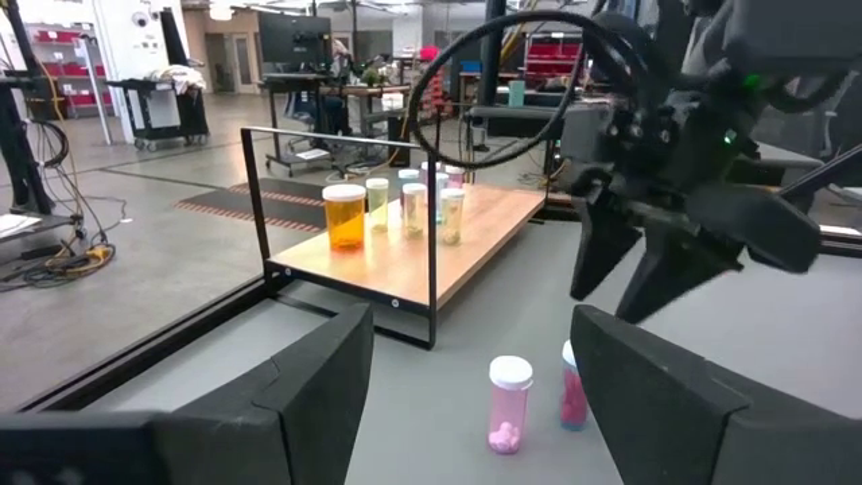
- The gripper is over the pink bottle at [509, 375] and must go to the yellowish bottle at [375, 183]. Which way across the image should it move, right or left?
a. left
b. right
- a
- If a detector's box slid from the yellowish bottle at [375, 183] onto the pink bottle at [509, 375] by mistake, did it slide right or left?
a. left
b. right
- b
- If this image loads line by line from the bottom up, which of the yellowish bottle at [375, 183] or the pink bottle at [509, 375] appears on screen first?
a. the yellowish bottle
b. the pink bottle
- b
